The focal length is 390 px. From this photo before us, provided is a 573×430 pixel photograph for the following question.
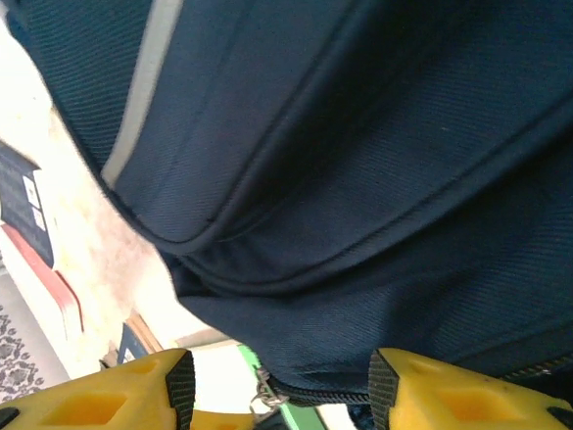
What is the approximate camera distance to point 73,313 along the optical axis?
19.65 inches

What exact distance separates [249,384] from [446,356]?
0.180 m

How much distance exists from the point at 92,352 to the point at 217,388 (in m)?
0.358

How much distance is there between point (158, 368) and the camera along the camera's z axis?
0.077m

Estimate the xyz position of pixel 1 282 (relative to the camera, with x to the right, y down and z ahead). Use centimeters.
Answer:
(-61.5, 14.6, 81.1)

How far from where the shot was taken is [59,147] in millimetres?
360

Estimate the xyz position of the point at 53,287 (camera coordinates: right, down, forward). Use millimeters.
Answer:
(-305, 95, 495)

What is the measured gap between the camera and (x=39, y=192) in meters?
0.427

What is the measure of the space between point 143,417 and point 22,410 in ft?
0.066

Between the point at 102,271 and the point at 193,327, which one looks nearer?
the point at 193,327

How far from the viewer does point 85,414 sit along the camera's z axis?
0.230 ft

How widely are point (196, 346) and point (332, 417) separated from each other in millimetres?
128

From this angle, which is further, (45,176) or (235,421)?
(45,176)

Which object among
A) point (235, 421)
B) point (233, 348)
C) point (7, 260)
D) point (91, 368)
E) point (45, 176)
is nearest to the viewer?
point (235, 421)

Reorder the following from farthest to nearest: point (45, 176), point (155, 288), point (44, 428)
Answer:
point (45, 176), point (155, 288), point (44, 428)

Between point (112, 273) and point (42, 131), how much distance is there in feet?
0.500

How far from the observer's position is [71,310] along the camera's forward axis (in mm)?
492

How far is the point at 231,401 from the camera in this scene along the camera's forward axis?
0.278 m

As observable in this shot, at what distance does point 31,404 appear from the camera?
0.064m

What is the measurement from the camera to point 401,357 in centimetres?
8.3

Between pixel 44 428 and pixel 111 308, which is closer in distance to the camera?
pixel 44 428

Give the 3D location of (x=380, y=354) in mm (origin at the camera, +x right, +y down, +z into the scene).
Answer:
(21, 31, 86)
